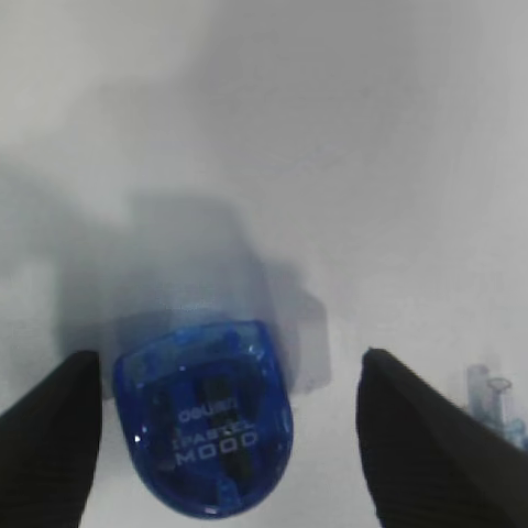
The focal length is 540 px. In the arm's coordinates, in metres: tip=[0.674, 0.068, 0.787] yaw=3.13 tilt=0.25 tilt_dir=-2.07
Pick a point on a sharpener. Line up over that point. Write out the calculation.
Sharpener: pixel (202, 424)
Spot straight below the gripper: (230, 388)
Offset right in the picture: about -0.007 m
Offset up in the picture: about -0.003 m
Picture right, in the arm's axes = (cos(yaw), sin(yaw)) = (cos(3.13), sin(3.13)) = (-1.000, 0.012)
Picture up, in the arm's axes = (-sin(yaw), cos(yaw)) = (-0.012, -1.000)
Move = offset right * picture right + offset up * picture up = -0.007 * (-1.000, 0.012) + (-0.003) * (-0.012, -1.000) = (0.007, 0.003) m
Goal = tip + move = (0.674, 0.068) + (0.007, 0.003) = (0.681, 0.071) m
Length of the move = sqrt(0.007^2 + 0.003^2) = 0.008 m
Lined up before the move (within 0.02 m)? 0.008 < 0.02, so yes
